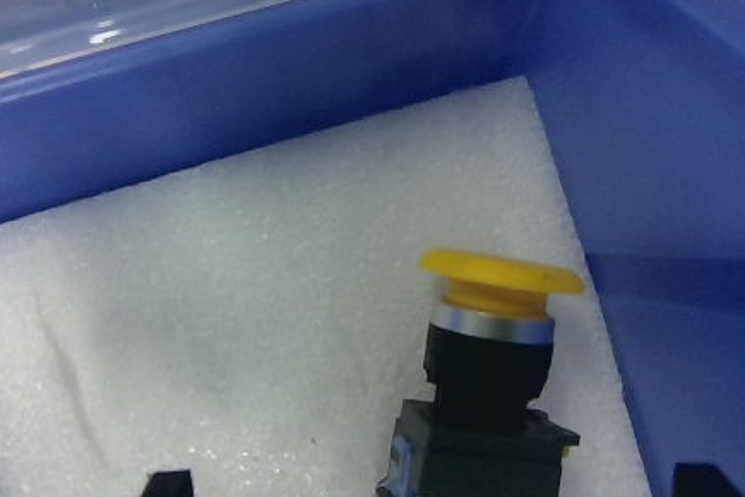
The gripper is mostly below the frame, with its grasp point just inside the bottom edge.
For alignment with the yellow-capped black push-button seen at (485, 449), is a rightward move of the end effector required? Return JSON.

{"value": true}

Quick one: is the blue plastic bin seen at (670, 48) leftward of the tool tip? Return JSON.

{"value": false}

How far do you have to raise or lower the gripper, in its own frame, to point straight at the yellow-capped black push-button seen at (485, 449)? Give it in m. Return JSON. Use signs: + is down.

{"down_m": -0.003}

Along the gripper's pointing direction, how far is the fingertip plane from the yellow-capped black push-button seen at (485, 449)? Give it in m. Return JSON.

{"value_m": 0.013}

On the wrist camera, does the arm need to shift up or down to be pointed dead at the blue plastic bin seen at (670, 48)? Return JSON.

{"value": "up"}

